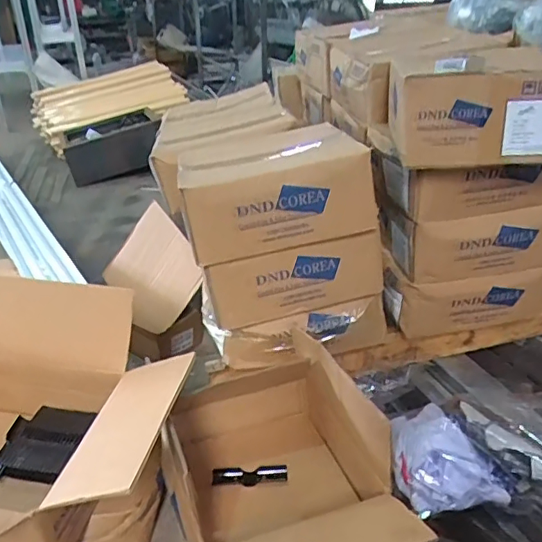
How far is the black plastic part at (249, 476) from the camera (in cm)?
95.7
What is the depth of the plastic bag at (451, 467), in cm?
91.8
